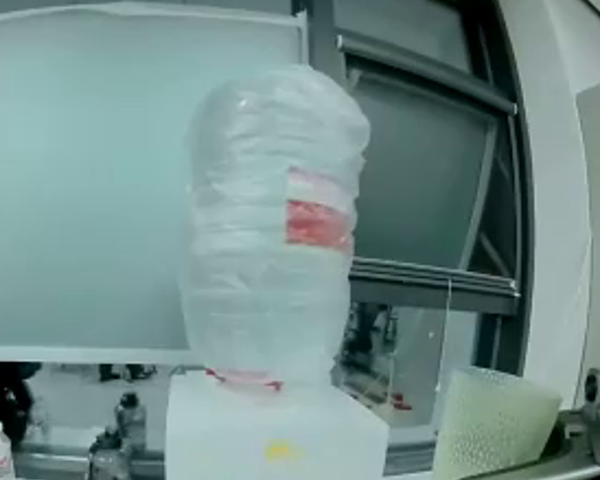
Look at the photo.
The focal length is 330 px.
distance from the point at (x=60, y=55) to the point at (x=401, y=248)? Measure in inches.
approx. 55.2 inches
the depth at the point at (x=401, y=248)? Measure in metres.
approx. 1.290 metres
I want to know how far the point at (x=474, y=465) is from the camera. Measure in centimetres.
approx. 17.2 centimetres
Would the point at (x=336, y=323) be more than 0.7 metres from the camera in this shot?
no
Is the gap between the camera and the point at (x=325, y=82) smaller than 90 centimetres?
yes
